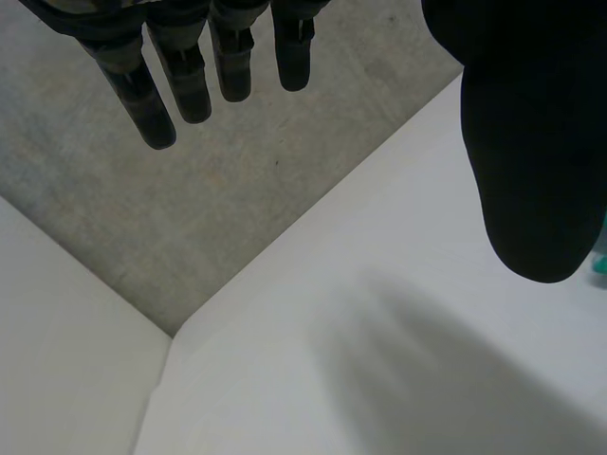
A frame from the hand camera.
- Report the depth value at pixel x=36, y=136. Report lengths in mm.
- About 570 mm.
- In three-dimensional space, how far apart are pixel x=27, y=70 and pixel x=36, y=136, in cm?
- About 9.5 cm.
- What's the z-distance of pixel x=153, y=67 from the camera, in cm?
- About 57.4 cm.
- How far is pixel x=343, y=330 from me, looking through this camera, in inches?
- About 12.4 in.
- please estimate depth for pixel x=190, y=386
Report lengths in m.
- About 0.442 m.
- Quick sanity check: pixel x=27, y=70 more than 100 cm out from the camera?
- No.
